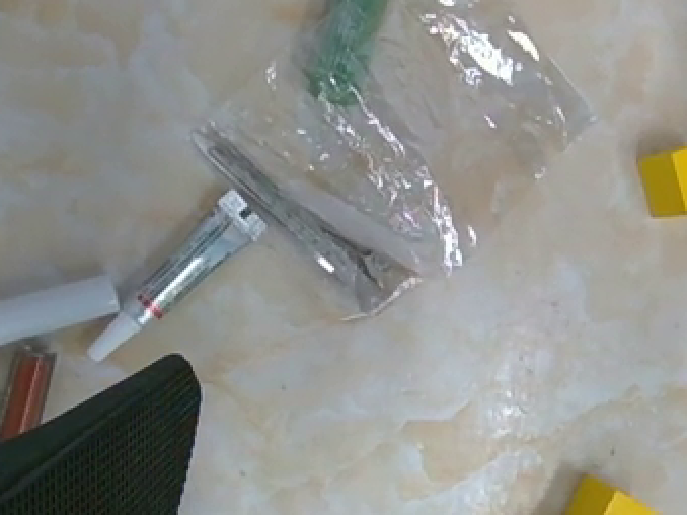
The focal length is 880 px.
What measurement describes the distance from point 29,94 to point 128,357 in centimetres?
9.1

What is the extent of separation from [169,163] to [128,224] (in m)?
0.024

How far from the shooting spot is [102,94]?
0.989ft

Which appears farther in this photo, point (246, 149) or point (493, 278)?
point (493, 278)

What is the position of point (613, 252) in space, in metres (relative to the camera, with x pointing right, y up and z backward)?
(0.109, 0.002, -0.343)

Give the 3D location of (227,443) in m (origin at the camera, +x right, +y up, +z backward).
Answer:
(-0.039, -0.064, -0.310)

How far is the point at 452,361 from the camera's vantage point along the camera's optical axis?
1.077 ft

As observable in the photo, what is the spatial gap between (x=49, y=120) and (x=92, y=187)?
2.5cm

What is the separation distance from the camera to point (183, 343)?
307mm

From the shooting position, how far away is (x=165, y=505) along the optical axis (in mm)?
134

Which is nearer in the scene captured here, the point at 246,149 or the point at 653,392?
the point at 246,149

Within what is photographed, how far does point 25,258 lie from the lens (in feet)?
0.972

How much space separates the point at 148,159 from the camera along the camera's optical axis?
305 mm

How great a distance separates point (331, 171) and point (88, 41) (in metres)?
0.090

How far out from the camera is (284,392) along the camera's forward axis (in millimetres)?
315

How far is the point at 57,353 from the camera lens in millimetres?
298

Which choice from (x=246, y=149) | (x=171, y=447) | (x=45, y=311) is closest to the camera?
(x=171, y=447)

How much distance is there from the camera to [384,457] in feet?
1.059

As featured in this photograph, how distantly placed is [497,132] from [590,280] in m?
0.071

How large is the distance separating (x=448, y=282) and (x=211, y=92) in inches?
4.31

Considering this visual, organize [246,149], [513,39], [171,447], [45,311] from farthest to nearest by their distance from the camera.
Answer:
[513,39] → [246,149] → [45,311] → [171,447]

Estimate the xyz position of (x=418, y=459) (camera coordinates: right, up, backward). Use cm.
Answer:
(2.9, -7.5, -32.5)
